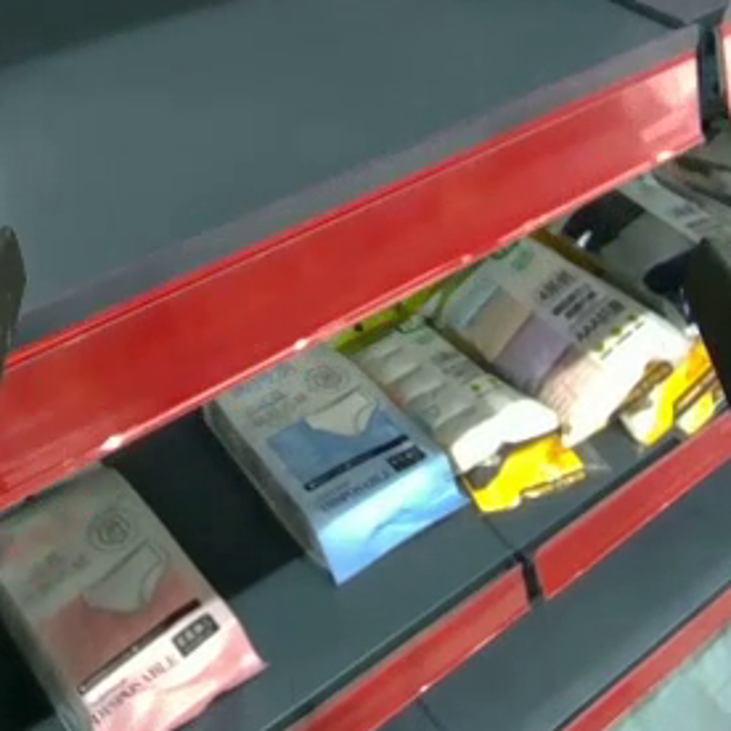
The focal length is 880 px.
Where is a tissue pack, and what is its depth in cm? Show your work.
Position in the image: (353, 475)
Endpoints: (271, 503), (396, 409)
Size in the image = √((396 - 271)² + (503 - 409)²) = 156 px
Real size ≈ 12.4 cm
Distance from the camera = focal length × real size / size in the image = 880 × 12.4 / 156 = 69.9 cm
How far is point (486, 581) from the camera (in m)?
0.639
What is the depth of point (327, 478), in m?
0.647
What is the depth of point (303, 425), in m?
0.690
